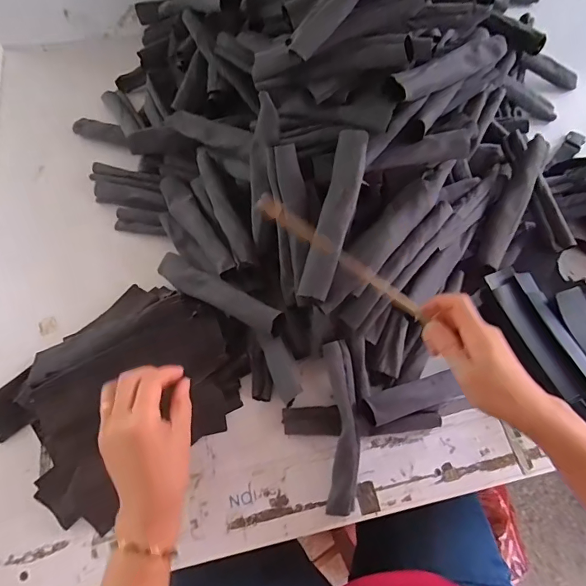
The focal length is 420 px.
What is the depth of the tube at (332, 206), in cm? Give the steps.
Edges: (359, 130), (313, 299)
True span ≈ 19.0 cm
Apparent span = √((359 - 313)² + (299 - 130)²) = 175 px
Distance from the camera = focal length × true span / apparent span = 420 × 19.0 / 175 = 45.6 cm
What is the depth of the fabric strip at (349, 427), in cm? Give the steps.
Edges: (340, 341), (343, 516)
True span ≈ 19.5 cm
Apparent span = √((343 - 340)² + (516 - 341)²) = 175 px
Distance from the camera = focal length × true span / apparent span = 420 × 19.5 / 175 = 46.8 cm
